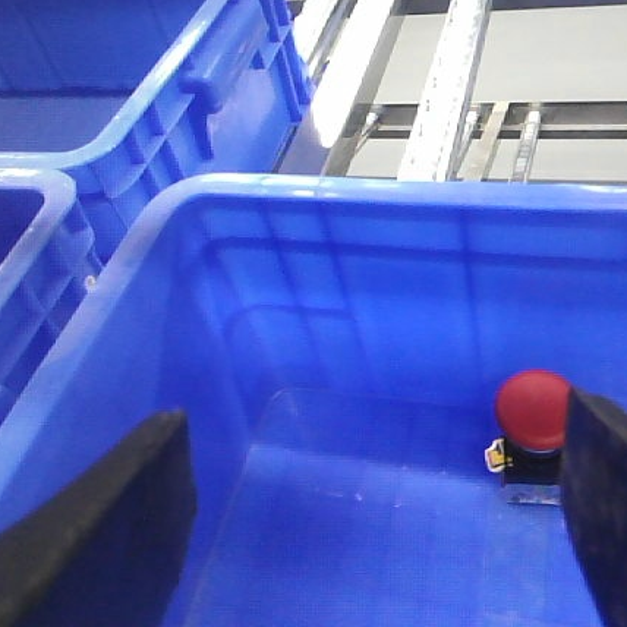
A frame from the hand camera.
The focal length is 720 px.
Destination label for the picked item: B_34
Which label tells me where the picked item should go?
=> The picked item should go to B_34.
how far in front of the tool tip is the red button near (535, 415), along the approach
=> 16.7 centimeters
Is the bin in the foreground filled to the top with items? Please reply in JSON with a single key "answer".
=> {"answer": "no"}
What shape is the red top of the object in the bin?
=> Round, like a dome.
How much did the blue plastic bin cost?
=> Can't tell from the photo.
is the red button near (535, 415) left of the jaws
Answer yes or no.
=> no
